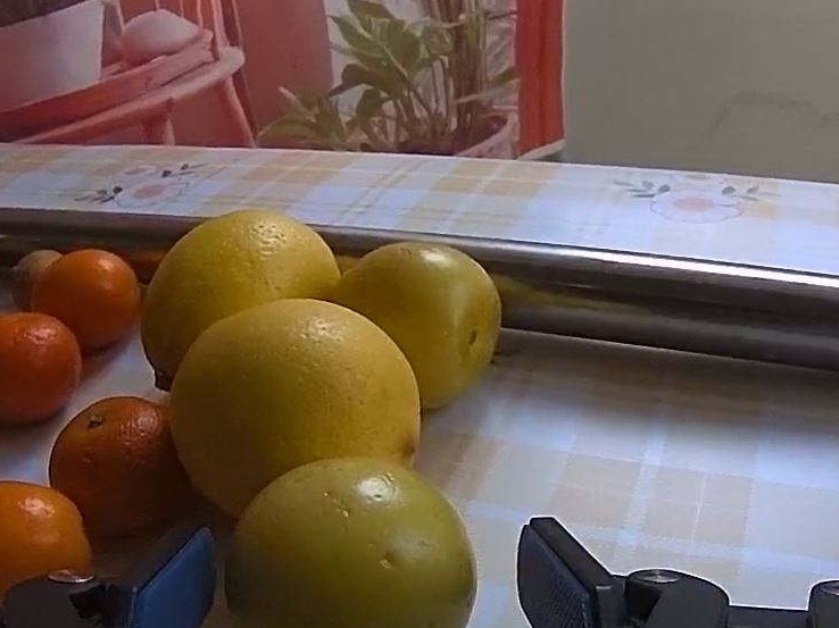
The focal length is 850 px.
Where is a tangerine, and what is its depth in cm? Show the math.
Pixel: (21, 366)
Edges: (22, 312), (22, 424)
Size in the image = 424 - 312 = 112 px
Actual size ≈ 3.5 cm
Depth = focal length × actual size / size in the image = 850 × 3.5 / 112 = 26.6 cm
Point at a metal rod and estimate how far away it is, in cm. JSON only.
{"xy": [722, 309], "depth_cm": 22.7}
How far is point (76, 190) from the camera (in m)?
0.453
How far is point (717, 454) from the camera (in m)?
0.206
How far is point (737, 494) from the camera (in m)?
0.193
